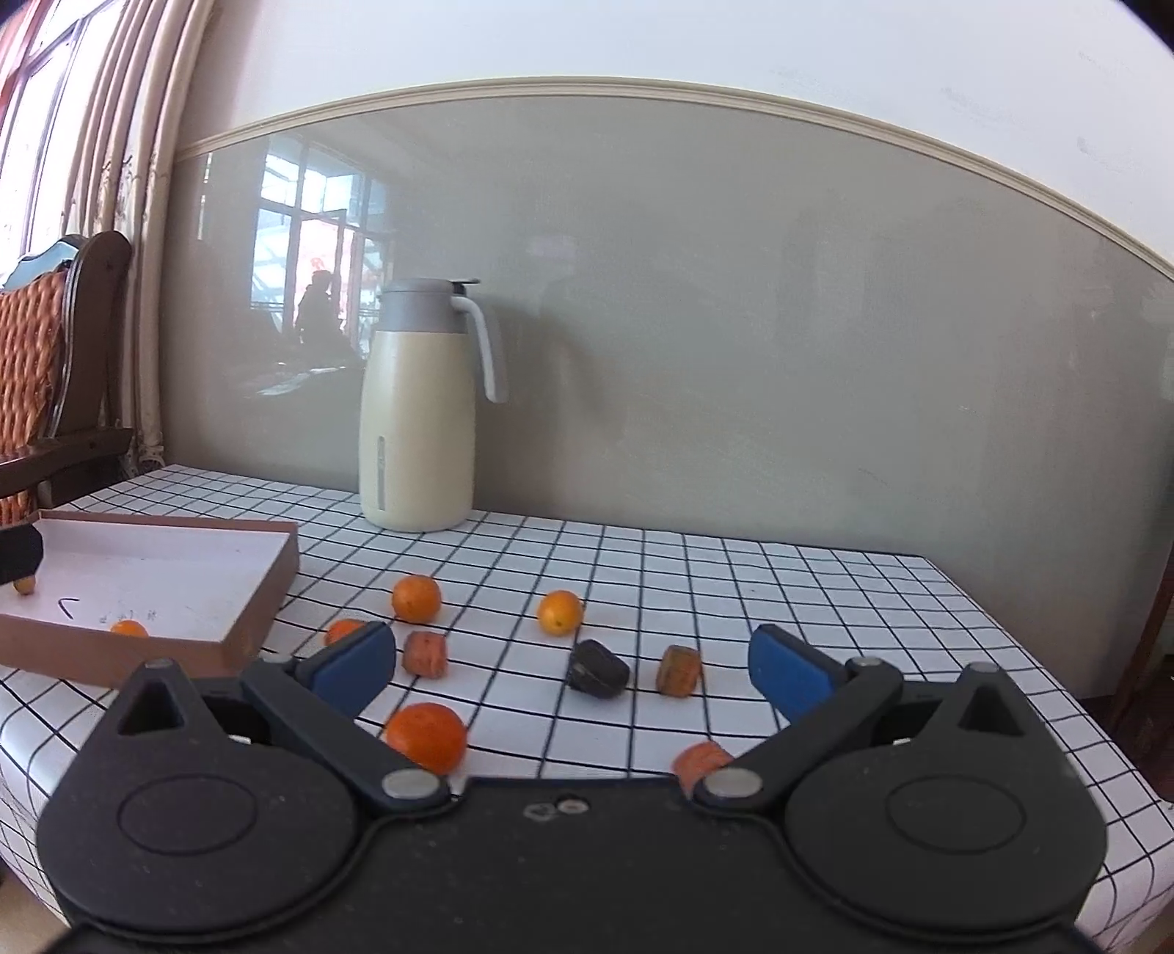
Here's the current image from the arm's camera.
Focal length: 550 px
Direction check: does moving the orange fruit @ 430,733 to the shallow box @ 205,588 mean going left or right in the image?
left

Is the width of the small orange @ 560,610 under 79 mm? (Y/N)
Y.

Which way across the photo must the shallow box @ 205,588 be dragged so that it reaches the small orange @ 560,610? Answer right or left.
right

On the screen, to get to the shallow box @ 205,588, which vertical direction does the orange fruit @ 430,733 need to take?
up

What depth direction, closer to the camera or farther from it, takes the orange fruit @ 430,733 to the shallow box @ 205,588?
farther

